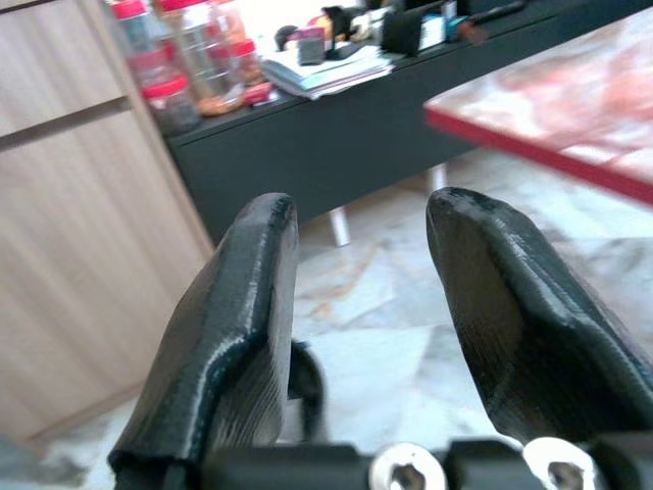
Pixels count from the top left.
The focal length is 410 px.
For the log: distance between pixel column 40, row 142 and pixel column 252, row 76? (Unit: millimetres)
556

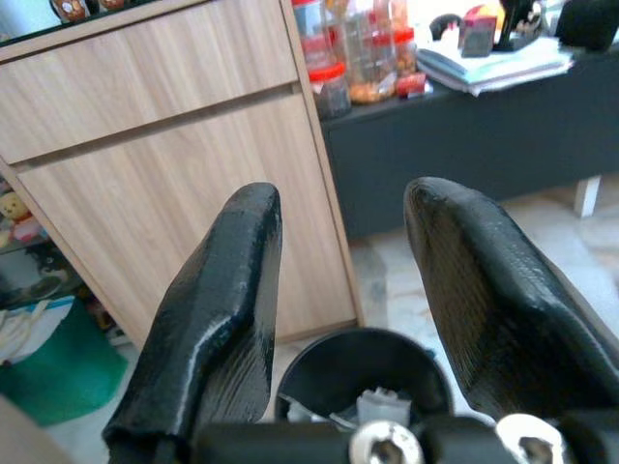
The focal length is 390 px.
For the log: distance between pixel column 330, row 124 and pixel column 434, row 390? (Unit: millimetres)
582

